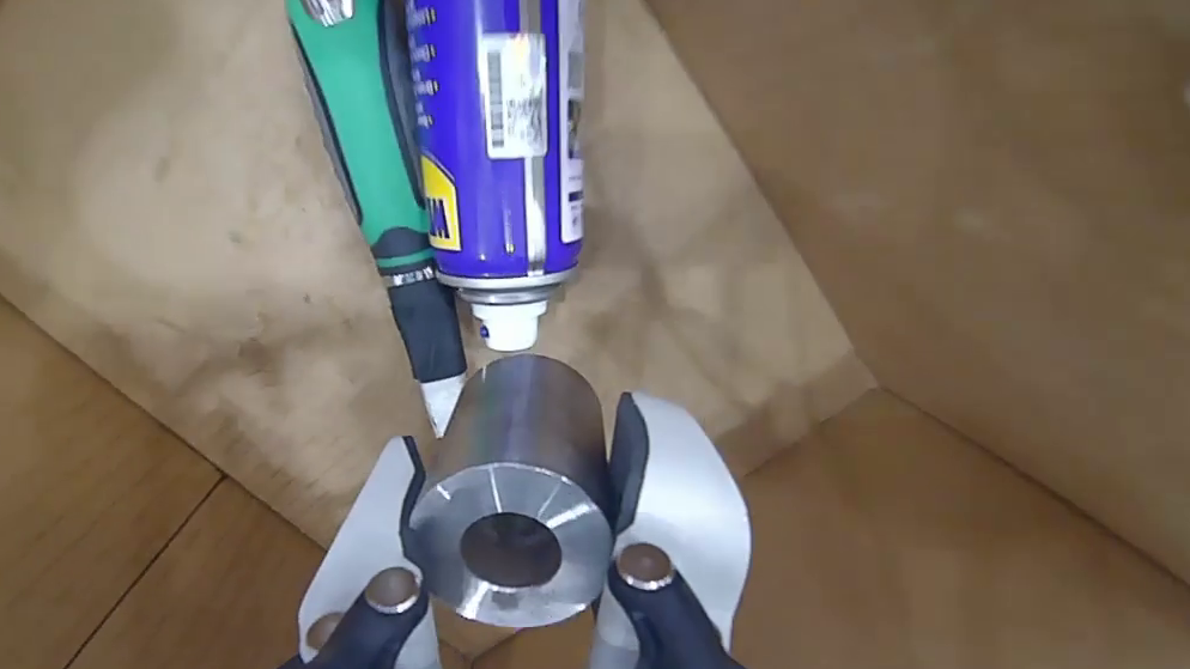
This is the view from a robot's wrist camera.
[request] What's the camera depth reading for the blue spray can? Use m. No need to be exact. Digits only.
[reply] 0.14
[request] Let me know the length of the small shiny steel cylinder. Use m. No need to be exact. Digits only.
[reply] 0.06
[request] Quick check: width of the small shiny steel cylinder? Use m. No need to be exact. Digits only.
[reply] 0.03
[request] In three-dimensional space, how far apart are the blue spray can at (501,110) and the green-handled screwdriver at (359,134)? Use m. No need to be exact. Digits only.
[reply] 0.04
